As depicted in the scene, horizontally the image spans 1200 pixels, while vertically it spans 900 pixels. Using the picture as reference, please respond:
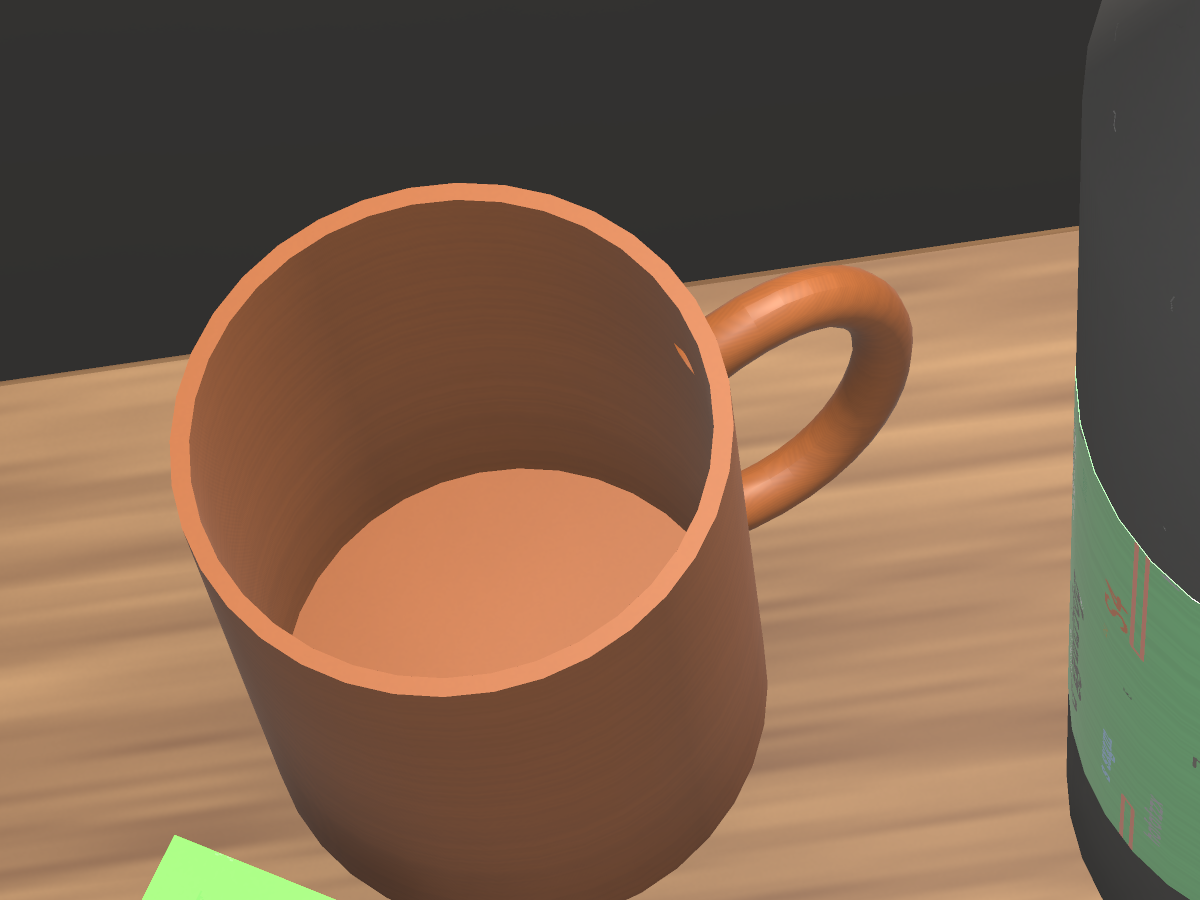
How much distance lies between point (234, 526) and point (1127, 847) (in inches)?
5.96

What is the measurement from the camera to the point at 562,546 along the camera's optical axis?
81.0cm

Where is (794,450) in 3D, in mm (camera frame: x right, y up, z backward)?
(33, 0, -785)

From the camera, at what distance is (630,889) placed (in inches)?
30.81

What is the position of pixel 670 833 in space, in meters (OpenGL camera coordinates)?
(0.012, -0.063, -0.772)

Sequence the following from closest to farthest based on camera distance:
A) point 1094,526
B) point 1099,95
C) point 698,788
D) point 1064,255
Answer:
point 1099,95
point 1094,526
point 698,788
point 1064,255

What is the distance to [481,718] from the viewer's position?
700 mm

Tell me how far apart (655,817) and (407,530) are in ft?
0.27

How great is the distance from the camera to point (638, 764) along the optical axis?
2.424ft

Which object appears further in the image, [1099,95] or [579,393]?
[579,393]

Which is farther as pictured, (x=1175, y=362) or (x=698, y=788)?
(x=698, y=788)

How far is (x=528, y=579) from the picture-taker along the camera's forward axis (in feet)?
2.65

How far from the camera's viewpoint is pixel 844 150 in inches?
48.82

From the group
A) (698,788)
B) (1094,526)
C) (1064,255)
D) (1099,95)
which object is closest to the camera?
(1099,95)

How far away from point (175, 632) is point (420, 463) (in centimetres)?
5.2

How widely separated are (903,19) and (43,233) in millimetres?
233

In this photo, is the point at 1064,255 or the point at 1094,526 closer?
the point at 1094,526

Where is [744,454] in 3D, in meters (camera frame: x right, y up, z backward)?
(0.025, -0.001, -0.819)

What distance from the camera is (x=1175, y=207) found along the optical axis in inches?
22.05

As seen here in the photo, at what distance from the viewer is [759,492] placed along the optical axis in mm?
784

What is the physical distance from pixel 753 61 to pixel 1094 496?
55.4 centimetres

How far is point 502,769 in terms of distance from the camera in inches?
28.33

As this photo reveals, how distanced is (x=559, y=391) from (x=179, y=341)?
52.0 centimetres
